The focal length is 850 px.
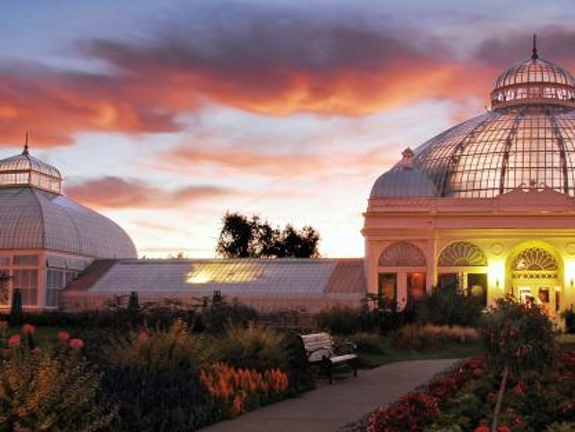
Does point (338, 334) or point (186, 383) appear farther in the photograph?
point (338, 334)

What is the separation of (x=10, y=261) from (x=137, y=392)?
40013 millimetres

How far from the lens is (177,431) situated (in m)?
10.2

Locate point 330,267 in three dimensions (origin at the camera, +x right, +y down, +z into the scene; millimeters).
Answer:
(2350, 2805, 46360)

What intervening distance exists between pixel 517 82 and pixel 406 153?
34.8 ft

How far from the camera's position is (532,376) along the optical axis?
12872 millimetres

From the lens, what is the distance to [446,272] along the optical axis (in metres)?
42.2

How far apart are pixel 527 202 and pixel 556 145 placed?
640 centimetres

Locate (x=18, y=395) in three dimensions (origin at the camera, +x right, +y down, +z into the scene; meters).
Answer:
(-2.72, 1.81, 8.59)

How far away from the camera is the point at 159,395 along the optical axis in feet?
34.8

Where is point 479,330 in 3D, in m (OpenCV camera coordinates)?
(2.24, 1.33, 9.75)

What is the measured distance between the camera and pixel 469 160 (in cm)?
4742

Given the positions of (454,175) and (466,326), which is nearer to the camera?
(466,326)

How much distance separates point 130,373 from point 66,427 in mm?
2578

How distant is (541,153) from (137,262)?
23.9 meters

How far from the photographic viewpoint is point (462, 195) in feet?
151

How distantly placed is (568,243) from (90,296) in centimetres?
2573

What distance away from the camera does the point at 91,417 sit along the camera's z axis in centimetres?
889

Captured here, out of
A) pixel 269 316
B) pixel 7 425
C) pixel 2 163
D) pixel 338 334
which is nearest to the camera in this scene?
pixel 7 425

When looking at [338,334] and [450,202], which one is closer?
[338,334]

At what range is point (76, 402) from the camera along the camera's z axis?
8.67 metres

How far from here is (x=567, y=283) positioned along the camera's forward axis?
41022 millimetres

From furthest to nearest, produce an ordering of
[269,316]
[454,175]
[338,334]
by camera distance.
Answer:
[454,175]
[269,316]
[338,334]
